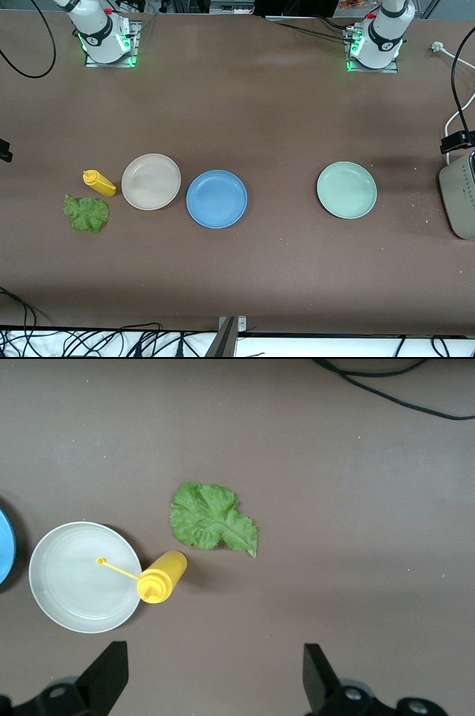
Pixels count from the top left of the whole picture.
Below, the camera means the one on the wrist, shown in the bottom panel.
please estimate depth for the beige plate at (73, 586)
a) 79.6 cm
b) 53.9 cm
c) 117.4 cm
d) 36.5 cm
b
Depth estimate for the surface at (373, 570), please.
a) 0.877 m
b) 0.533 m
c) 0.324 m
b
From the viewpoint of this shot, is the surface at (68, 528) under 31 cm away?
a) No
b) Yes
a
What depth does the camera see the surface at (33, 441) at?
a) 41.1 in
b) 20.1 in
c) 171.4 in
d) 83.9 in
b
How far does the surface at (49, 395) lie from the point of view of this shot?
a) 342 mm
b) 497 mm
b
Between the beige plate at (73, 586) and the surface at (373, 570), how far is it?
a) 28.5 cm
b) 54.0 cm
b
